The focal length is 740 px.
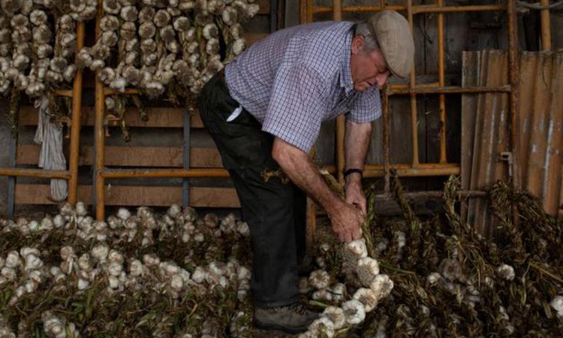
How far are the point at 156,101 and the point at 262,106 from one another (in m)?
1.56

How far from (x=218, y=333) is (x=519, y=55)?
2.20 meters

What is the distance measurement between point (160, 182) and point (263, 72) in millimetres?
1821

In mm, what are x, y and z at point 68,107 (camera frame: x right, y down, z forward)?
(-1223, -352, 4256)

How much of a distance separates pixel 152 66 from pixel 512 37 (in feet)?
6.33

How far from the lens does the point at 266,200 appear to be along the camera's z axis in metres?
3.07

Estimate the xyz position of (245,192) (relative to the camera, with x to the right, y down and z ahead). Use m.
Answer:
(-0.15, 0.10, 3.12)

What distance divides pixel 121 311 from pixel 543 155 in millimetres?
2311

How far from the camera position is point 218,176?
4353 mm

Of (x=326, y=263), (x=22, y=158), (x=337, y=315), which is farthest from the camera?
(x=22, y=158)

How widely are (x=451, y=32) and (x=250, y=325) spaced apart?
2.25 metres

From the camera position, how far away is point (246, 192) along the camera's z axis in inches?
123

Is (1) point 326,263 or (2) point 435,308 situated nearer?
(2) point 435,308

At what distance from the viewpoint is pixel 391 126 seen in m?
4.32

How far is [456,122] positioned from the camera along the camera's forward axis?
4.30 metres

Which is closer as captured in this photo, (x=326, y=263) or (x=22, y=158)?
(x=326, y=263)

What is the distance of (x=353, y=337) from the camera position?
2922 mm

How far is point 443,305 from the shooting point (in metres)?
3.02

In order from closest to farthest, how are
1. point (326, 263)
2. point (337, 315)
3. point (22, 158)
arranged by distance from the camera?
1. point (337, 315)
2. point (326, 263)
3. point (22, 158)

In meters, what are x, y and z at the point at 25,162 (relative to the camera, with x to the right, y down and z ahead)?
(-1.56, -0.04, 4.52)

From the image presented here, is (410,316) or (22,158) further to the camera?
(22,158)

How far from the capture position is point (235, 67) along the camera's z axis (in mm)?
3086

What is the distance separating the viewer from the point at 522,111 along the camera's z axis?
12.9 ft
